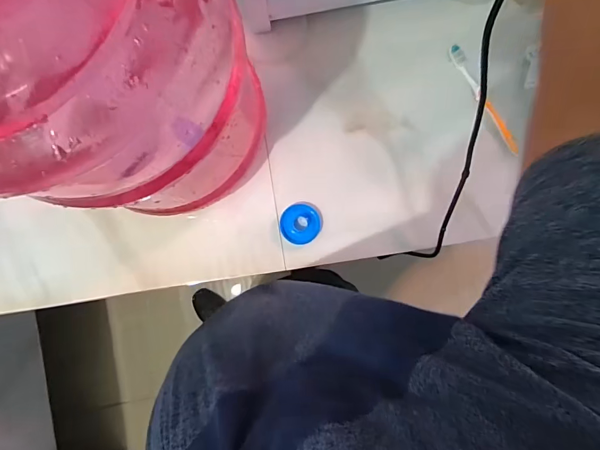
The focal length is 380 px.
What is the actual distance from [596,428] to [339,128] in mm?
443

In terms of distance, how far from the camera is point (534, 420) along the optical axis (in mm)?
176

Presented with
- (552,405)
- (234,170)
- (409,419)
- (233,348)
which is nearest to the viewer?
(552,405)

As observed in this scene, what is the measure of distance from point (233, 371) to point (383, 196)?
12.18 inches

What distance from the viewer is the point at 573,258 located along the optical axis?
197mm

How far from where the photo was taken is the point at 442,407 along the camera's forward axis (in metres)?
0.217

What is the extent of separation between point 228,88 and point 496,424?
28.6cm

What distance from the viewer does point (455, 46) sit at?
1.692ft

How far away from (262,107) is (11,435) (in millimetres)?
992

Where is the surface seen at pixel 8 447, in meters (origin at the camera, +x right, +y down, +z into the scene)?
(-0.677, 0.516, 0.880)

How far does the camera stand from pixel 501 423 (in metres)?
0.186

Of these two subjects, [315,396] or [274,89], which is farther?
[274,89]

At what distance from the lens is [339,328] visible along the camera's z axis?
0.346 m

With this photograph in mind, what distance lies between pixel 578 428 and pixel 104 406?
5.143ft

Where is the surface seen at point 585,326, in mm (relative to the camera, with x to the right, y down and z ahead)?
(138, 49, 183)

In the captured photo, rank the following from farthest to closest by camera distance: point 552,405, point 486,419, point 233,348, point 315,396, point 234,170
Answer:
point 234,170 > point 233,348 > point 315,396 > point 486,419 > point 552,405

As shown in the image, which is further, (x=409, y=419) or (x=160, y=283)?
(x=160, y=283)

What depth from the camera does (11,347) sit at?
0.909 metres

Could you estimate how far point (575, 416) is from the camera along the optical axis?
0.164 metres

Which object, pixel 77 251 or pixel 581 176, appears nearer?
pixel 581 176

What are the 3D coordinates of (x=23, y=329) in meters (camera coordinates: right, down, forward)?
(-0.688, 0.259, 0.942)

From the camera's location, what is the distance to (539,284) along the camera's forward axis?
0.679 feet

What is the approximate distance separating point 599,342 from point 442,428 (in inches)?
3.50
